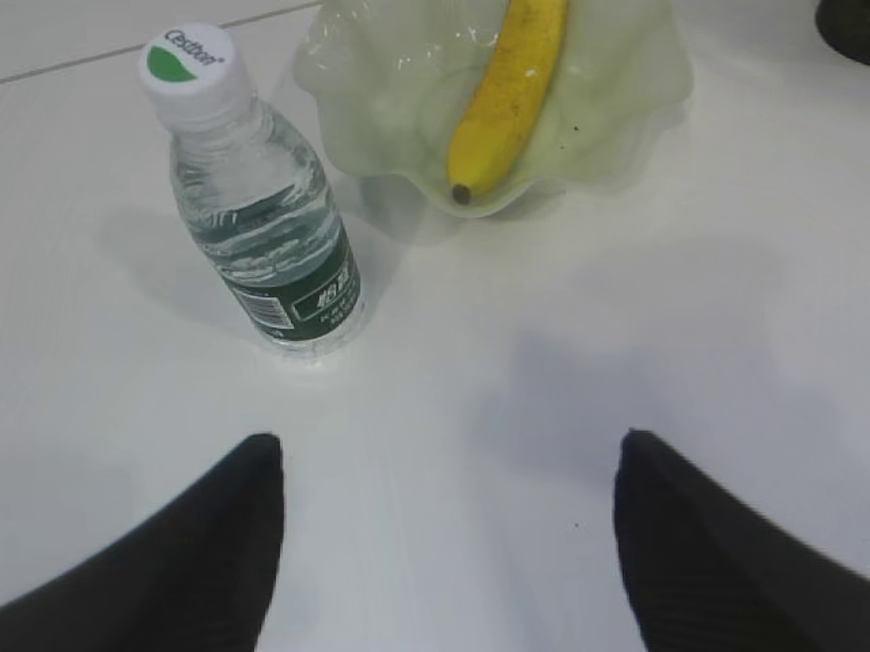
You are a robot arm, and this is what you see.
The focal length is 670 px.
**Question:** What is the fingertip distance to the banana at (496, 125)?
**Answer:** ~28.1 centimeters

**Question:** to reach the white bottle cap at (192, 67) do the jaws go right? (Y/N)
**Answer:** N

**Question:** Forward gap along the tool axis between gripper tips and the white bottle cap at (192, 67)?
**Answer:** ~11.4 centimeters

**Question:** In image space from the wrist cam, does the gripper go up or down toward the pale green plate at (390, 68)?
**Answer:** up

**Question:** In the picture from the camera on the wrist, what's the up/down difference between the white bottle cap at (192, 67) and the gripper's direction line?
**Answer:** up by 6.7 centimeters

